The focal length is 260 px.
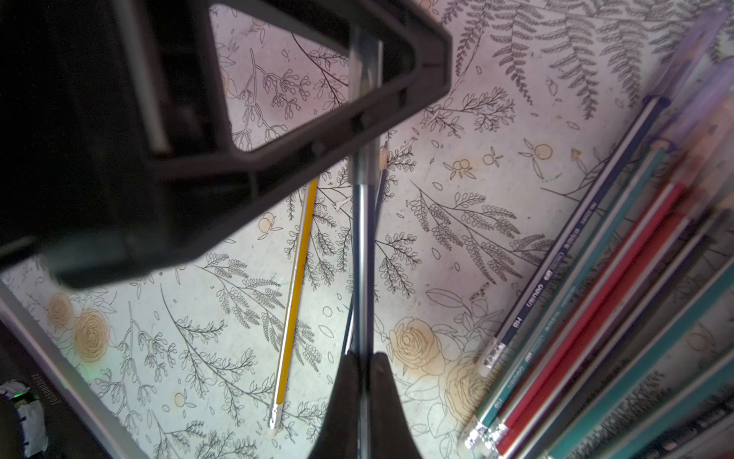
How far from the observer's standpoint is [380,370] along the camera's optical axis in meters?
0.083

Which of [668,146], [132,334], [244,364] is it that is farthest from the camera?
[132,334]

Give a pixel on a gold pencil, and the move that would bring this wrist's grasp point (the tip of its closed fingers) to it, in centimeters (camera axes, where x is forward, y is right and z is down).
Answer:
[296, 285], offset (6.8, -4.2, -1.5)

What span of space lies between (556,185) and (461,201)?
0.049m

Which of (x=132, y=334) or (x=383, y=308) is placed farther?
(x=132, y=334)

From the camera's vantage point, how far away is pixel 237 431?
0.174m

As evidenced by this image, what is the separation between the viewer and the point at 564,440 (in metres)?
0.127

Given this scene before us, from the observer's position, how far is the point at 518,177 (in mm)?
143

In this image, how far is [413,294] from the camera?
0.152 meters

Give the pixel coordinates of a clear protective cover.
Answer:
[365,60]

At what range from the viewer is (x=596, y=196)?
0.130 meters

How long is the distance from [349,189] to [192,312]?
14.3 cm

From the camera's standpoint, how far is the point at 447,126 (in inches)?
6.05

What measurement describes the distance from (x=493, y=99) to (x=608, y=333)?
0.127m

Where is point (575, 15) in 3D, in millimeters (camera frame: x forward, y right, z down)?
(141, 117, -108)

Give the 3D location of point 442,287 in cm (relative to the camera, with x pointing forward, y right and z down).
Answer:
(14.9, 4.6, 3.3)

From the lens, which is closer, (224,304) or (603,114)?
(603,114)

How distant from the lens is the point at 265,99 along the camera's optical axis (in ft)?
0.604

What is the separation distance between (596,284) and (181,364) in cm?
26.4
